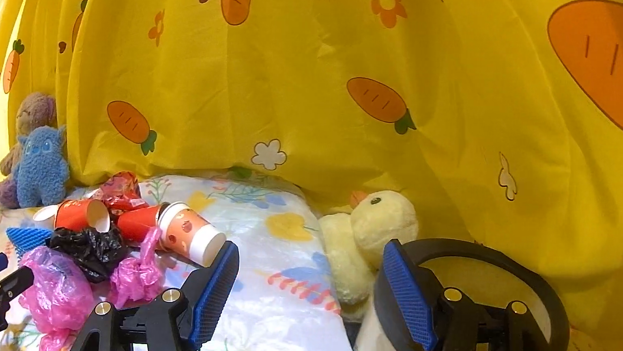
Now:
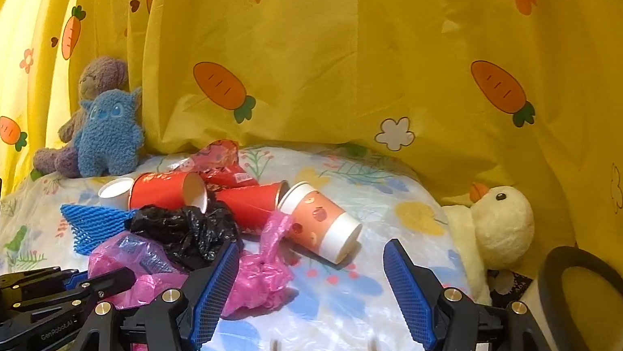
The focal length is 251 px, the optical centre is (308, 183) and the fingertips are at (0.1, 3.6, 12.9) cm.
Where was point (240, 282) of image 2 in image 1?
[123, 278]
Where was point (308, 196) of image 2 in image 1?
[179, 213]
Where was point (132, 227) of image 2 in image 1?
[51, 243]
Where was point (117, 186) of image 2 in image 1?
[45, 212]
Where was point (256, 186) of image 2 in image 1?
[145, 208]
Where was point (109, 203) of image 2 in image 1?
[41, 225]
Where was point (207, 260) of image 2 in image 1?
[103, 262]
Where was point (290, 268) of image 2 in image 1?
[168, 270]
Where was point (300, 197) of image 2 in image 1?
[173, 214]
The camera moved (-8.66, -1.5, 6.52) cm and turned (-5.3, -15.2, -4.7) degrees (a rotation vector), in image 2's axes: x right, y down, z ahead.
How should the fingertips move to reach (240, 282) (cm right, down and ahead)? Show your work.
Same point in image 1: (123, 278)
Lens distortion: too large to triangulate
Depth by eye ≈ 18.6 cm
Right of the camera ≈ -5.5 cm
Down from the camera ≈ 8.0 cm
Offset = (right, down, depth) - fingertips = (-5.5, 8.0, 18.6) - (0.1, 3.6, 12.9) = (-5.6, 4.4, 5.7) cm
Between the fingers? no
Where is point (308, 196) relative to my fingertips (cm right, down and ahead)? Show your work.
Same point in image 1: (179, 213)
Lens distortion: too large to triangulate
Depth by eye ≈ 26.7 cm
Right of the camera = (x - centre x) × depth / focal length = (308 - 308) × 26.7 / 251 = 0.0 cm
Down from the camera = (y - centre y) × depth / focal length = (196 - 183) × 26.7 / 251 = 1.4 cm
Offset = (right, down, depth) - fingertips = (0.0, 1.4, 26.7) - (0.1, 3.6, 12.9) = (-0.1, -2.2, 13.8) cm
Between the fingers? no
